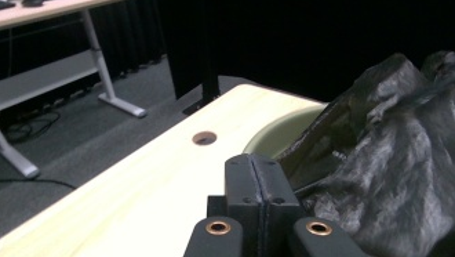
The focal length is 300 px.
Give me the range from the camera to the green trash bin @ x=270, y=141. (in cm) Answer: 26.5
